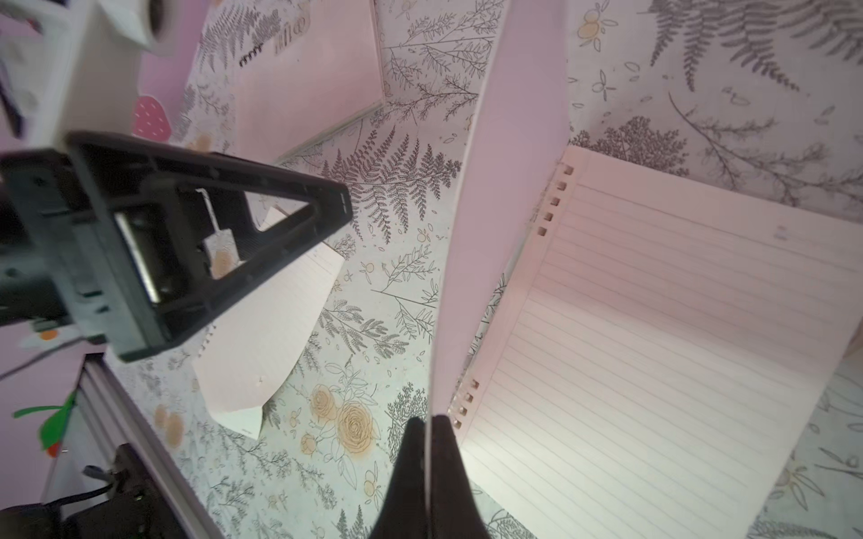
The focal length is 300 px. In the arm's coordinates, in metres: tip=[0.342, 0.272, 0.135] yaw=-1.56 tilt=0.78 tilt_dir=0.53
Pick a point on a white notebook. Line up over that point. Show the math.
White notebook: pixel (678, 315)
Spot straight below the gripper: (509, 377)
Error right in the picture ≈ 0.096 m
Error up in the picture ≈ 0.038 m
Picture right, in the arm's axes = (cos(yaw), sin(yaw)) = (cos(-1.56), sin(-1.56)) = (0.011, -1.000)
Picture up, in the arm's axes = (-sin(yaw), cos(yaw)) = (1.000, 0.011)
Move = error right * picture right + error up * picture up = 0.096 * (0.011, -1.000) + 0.038 * (1.000, 0.011) = (0.039, -0.096) m
New position = tip + move = (0.342, 0.272) + (0.039, -0.096) = (0.381, 0.176) m
Distance to move = sqrt(0.039^2 + (-0.096)^2) = 0.104 m
Lined up before the move (within 0.02 m)? 0.104 >= 0.02, so no
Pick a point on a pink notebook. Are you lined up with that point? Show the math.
Pink notebook: pixel (310, 79)
Spot straight below the gripper: (509, 377)
Error right in the picture ≈ -0.209 m
Error up in the picture ≈ 0.288 m
Picture right, in the arm's axes = (cos(yaw), sin(yaw)) = (cos(-1.56), sin(-1.56)) = (0.011, -1.000)
Picture up, in the arm's axes = (-sin(yaw), cos(yaw)) = (1.000, 0.011)
Move = error right * picture right + error up * picture up = -0.209 * (0.011, -1.000) + 0.288 * (1.000, 0.011) = (0.286, 0.212) m
New position = tip + move = (0.342, 0.272) + (0.286, 0.212) = (0.628, 0.484) m
Distance to move = sqrt(0.286^2 + 0.212^2) = 0.356 m
Lined up (within 0.02 m)? 0.356 >= 0.02, so no
